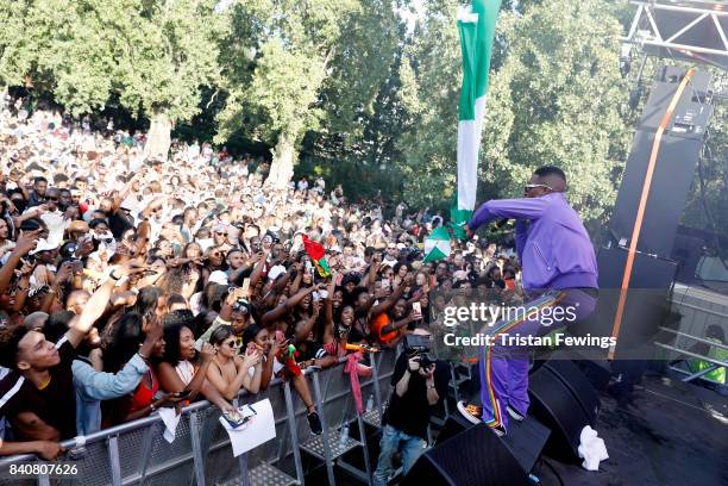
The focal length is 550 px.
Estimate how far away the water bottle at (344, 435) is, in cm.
561.9
